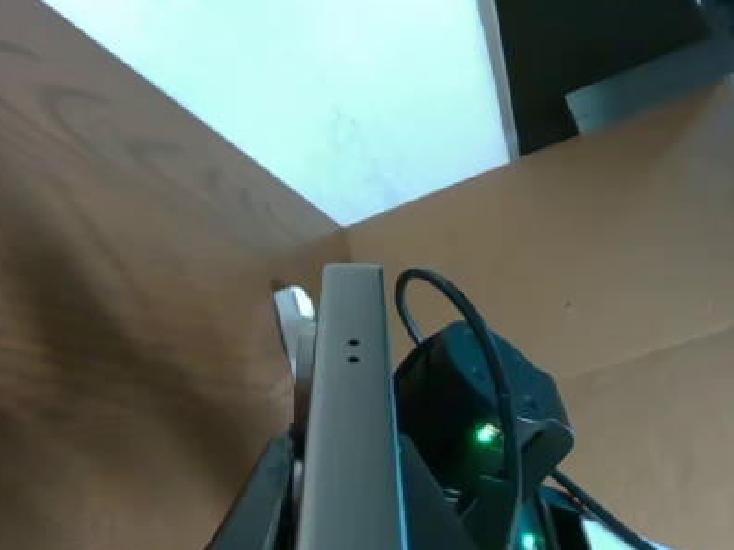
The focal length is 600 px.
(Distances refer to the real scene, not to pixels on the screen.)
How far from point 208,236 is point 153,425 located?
0.251m

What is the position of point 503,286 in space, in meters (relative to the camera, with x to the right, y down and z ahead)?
(0.239, 0.019, 1.058)

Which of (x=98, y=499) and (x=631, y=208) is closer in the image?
(x=98, y=499)

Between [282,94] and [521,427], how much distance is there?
59.2cm

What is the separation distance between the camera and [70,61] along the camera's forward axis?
1.663 feet

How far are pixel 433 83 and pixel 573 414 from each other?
563 millimetres

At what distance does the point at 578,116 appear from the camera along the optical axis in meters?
1.047

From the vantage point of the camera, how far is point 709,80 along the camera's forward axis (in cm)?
102.0

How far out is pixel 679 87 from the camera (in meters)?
1.025

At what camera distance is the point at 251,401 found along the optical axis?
2.022 ft

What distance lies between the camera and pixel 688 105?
1026 mm

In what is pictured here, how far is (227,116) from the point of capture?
738mm

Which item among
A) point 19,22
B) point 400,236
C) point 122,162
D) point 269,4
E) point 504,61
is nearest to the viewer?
point 19,22

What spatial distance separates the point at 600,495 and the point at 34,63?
92.5cm

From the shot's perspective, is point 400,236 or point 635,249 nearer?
point 635,249

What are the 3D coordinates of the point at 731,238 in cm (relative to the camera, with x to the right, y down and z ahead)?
(58.0, -5.9, 95.2)

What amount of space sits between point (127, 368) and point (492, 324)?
2.355ft

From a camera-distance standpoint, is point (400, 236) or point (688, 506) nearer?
point (688, 506)

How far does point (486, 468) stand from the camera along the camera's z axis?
0.239m

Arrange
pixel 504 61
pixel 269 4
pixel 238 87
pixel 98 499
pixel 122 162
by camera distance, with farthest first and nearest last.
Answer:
pixel 504 61 → pixel 238 87 → pixel 269 4 → pixel 122 162 → pixel 98 499

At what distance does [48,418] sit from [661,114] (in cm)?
104.6

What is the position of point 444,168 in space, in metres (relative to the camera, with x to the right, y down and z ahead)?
(0.138, -0.192, 1.069)

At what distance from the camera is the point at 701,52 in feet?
3.257
